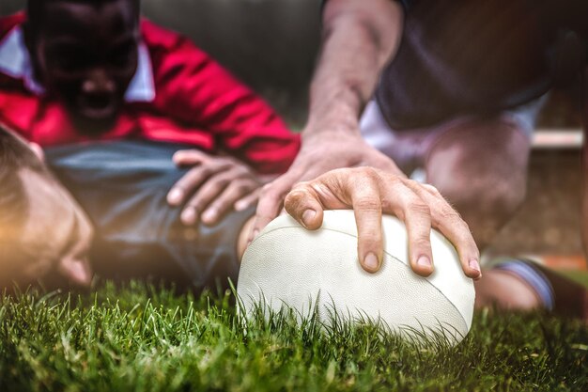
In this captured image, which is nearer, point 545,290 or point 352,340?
point 352,340

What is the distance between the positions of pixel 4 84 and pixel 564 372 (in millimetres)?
2365

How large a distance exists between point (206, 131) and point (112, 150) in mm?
408

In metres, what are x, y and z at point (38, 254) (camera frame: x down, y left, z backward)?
(0.23, 1.01, -2.26)

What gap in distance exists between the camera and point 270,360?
4.15 ft

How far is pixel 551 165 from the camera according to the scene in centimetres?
255

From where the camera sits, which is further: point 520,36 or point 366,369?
point 520,36

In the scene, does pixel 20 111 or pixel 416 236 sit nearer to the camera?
pixel 416 236

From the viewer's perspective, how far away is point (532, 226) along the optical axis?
2633mm

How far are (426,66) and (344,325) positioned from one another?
1.26 metres

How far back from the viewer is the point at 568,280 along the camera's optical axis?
8.96 ft

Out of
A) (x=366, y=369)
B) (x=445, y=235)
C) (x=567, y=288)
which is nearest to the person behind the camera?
(x=366, y=369)

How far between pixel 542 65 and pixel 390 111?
28.1 inches

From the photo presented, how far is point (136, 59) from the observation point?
243 cm

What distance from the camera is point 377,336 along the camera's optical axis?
1.42 m

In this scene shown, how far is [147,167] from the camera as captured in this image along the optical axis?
2.41 meters

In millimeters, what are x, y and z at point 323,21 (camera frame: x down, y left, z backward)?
(-713, -121, -2320)

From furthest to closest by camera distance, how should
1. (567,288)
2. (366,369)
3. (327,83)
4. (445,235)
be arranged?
(567,288), (327,83), (445,235), (366,369)

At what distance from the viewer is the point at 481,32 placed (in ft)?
7.52

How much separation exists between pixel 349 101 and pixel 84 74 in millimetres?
1105

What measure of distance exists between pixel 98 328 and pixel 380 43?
1.46 meters

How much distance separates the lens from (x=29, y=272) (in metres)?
2.22

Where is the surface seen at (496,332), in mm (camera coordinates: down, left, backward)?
(491, -729, -2049)
